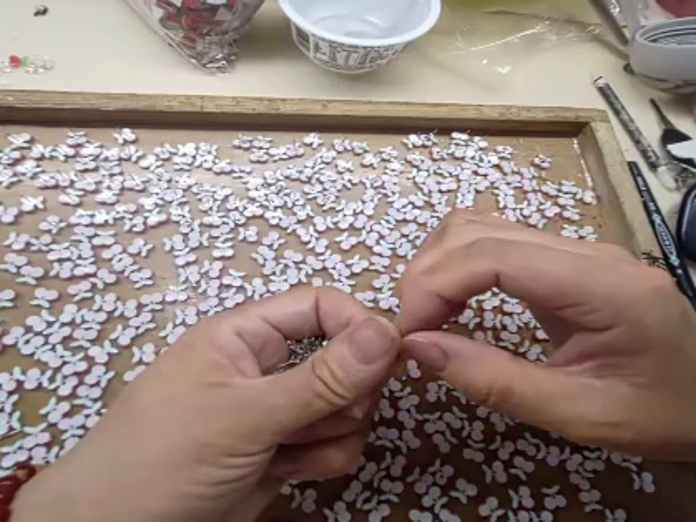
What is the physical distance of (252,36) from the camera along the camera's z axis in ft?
0.926

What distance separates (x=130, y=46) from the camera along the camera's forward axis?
0.270 meters

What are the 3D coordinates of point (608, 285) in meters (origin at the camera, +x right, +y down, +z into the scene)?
(0.069, 0.007, 0.146)

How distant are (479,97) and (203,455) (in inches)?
10.56

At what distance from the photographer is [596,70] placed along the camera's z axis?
12.38 inches

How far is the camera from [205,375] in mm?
171

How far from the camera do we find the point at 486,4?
0.313 meters

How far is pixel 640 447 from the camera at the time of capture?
166mm

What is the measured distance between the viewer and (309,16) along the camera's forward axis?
0.266m

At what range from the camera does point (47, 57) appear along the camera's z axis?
260mm

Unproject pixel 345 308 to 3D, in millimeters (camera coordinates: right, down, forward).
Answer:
(-1, 19, 190)

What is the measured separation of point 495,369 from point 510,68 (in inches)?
10.00

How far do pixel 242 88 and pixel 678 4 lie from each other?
0.328 metres

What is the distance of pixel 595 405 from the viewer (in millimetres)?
159

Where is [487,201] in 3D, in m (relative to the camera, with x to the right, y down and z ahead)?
(0.073, -0.042, 0.276)
